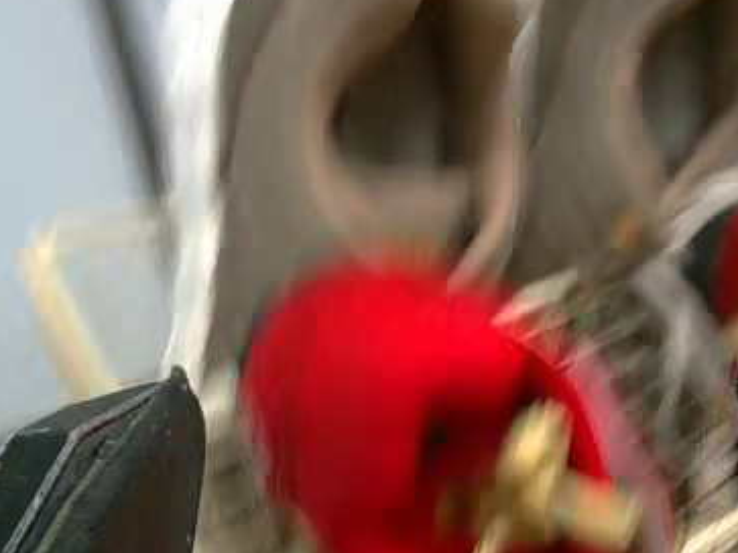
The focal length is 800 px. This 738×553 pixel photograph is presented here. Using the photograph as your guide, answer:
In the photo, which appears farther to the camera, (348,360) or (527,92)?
(527,92)

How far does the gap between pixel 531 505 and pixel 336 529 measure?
33mm

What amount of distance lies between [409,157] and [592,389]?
97 mm

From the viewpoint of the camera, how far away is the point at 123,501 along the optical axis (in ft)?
0.23

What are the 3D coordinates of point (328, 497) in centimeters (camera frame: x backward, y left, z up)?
(-12.9, 0.6, -3.6)

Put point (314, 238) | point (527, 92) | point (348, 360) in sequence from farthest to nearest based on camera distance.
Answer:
point (527, 92) → point (314, 238) → point (348, 360)

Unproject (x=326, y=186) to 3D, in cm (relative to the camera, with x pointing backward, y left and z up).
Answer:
(-18.5, 0.9, 2.0)

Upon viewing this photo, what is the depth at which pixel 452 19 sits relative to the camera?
0.20 meters

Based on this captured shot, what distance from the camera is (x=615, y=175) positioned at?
227mm

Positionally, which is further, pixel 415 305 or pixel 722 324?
pixel 722 324

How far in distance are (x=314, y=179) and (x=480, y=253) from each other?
48 mm

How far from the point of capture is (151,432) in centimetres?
8.0

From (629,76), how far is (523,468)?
0.15 metres

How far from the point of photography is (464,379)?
125mm

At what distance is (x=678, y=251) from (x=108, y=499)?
0.714 ft

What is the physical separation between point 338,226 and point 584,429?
0.250 feet

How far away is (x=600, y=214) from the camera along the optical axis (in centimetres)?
22.9

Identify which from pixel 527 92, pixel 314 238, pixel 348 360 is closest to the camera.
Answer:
pixel 348 360

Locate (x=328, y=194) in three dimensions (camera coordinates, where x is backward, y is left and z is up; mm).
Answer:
(-184, 9, 19)

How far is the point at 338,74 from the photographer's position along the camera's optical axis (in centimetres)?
18.8

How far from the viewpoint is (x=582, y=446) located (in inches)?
5.21

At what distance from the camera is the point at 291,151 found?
18.7 cm

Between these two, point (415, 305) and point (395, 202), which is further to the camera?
point (395, 202)
